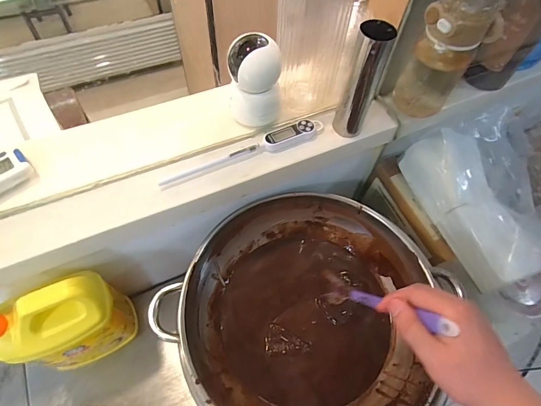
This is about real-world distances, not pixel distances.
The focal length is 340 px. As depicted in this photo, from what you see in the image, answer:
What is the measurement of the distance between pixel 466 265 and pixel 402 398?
0.745 feet

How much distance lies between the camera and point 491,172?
21.75 inches

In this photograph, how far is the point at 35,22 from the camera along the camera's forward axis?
2151 millimetres

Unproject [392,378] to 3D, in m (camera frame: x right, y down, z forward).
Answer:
(0.173, 0.249, 0.481)

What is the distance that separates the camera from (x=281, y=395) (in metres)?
0.483

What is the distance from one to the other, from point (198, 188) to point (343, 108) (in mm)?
237

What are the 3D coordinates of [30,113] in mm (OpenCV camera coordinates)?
(-642, -239, 907)

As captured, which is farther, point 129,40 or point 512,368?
point 129,40

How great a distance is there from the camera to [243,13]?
118.7 cm

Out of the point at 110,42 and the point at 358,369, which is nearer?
the point at 358,369

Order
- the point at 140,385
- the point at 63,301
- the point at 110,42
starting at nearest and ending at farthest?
1. the point at 63,301
2. the point at 140,385
3. the point at 110,42

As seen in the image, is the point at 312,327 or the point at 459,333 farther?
the point at 312,327

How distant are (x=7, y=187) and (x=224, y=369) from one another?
1.230ft

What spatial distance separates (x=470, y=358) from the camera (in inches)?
11.88

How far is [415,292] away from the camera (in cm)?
34.7

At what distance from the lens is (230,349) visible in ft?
1.658

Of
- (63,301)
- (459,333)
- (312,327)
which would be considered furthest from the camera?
(312,327)

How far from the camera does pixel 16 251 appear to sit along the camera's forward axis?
16.21 inches

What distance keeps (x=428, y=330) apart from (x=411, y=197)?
12.47 inches

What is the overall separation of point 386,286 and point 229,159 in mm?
324

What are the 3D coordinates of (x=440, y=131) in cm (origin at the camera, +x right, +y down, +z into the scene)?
(27.5, -11.6, 54.9)

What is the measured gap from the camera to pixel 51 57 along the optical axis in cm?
203.0

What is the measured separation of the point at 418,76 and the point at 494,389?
39.3 centimetres
